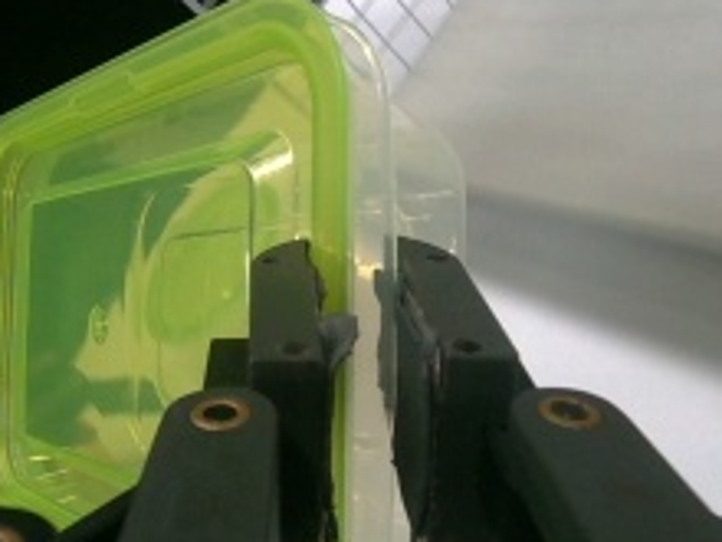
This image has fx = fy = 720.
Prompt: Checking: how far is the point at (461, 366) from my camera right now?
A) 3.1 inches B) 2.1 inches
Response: A)

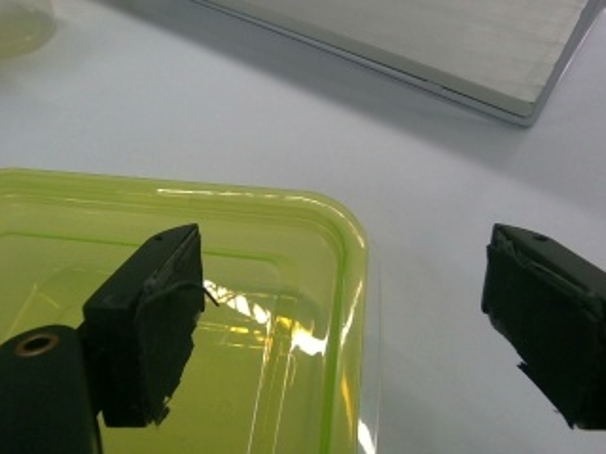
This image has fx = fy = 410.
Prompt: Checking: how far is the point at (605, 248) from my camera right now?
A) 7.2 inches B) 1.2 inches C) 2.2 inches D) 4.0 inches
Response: A)

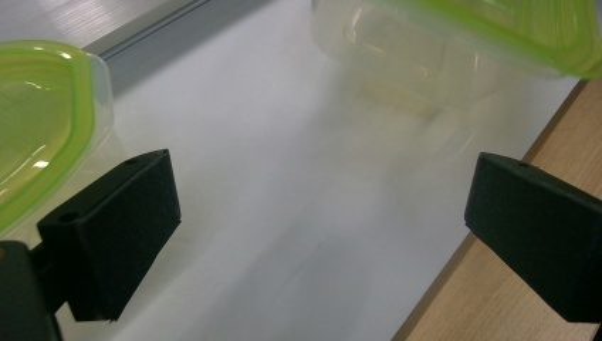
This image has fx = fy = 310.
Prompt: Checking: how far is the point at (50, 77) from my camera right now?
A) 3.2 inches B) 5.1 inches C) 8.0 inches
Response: B)

